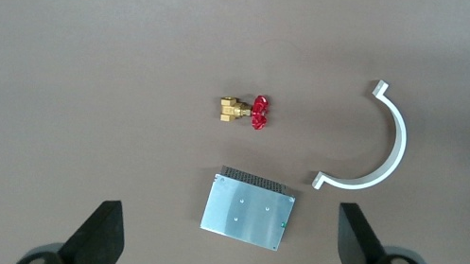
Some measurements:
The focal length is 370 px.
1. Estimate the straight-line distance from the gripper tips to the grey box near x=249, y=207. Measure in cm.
My estimate: 43.2 cm.
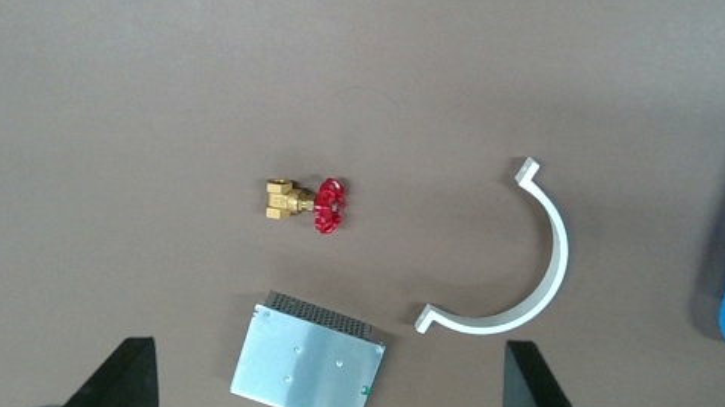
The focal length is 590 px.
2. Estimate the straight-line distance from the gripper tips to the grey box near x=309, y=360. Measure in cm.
My estimate: 42.7 cm.
